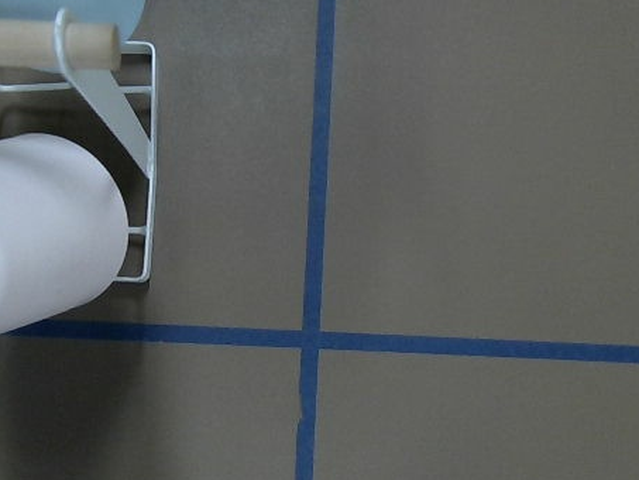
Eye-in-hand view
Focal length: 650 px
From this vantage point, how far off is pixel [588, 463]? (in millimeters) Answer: 371
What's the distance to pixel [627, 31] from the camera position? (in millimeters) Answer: 401
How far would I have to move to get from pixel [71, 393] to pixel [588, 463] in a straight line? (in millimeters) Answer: 289
